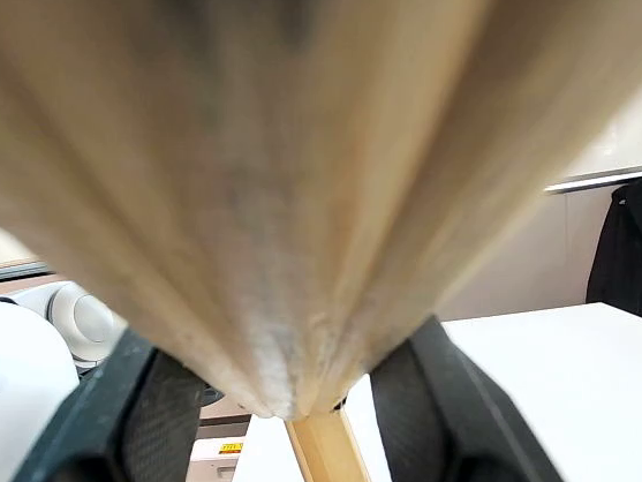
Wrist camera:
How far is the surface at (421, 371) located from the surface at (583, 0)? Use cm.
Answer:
5
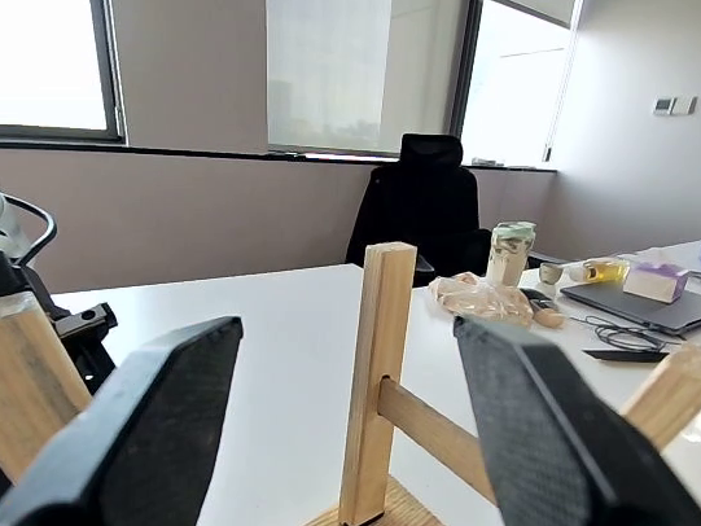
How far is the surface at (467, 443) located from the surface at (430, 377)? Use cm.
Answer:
26
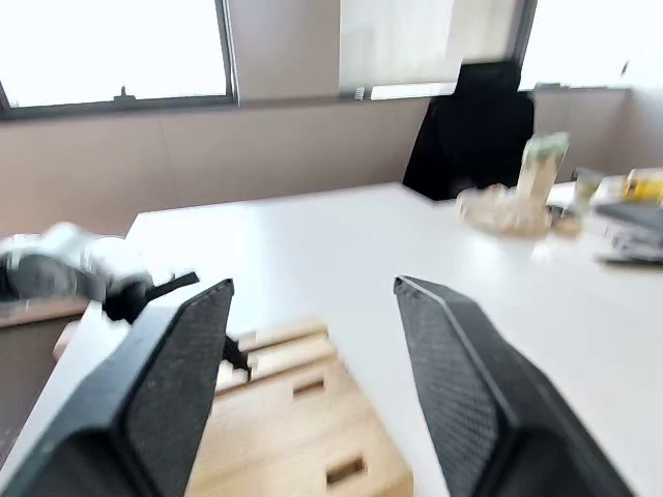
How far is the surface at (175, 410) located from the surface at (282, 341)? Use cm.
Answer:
33
